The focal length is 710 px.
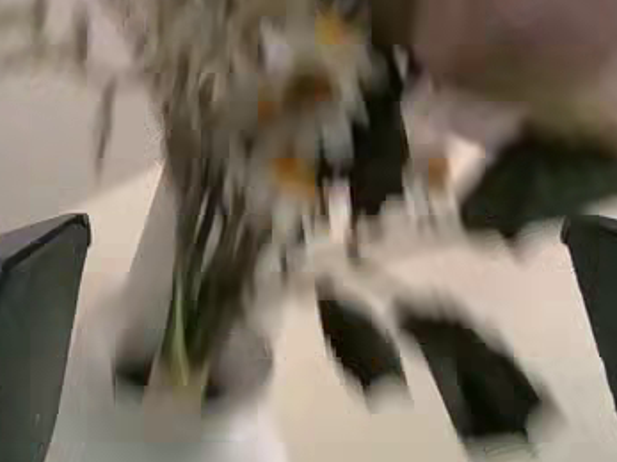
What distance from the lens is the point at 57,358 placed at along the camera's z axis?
86mm

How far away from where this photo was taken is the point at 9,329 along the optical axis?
0.071 m

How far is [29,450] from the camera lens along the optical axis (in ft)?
0.248

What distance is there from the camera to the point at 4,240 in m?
0.083
